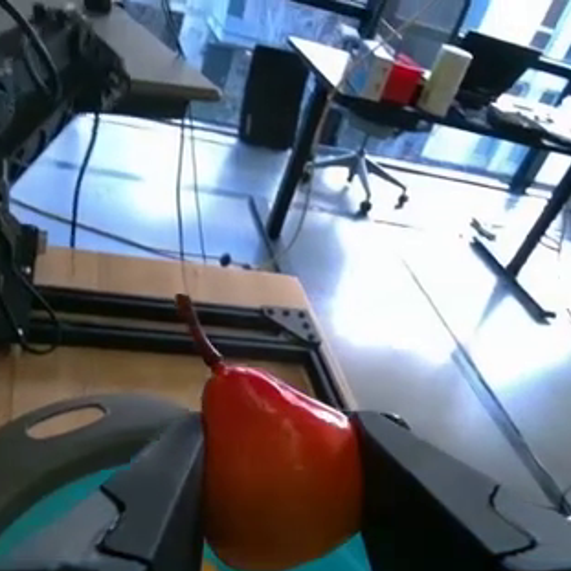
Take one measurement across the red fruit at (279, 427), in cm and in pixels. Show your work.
True size ≈ 2.5 cm
Edge pixels: (205, 436), (351, 419)
Apparent size = sqrt((351 - 205)^2 + (436 - 419)^2) = 147 px
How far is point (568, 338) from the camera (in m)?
2.812
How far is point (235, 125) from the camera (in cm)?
375.0
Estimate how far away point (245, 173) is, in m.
3.367
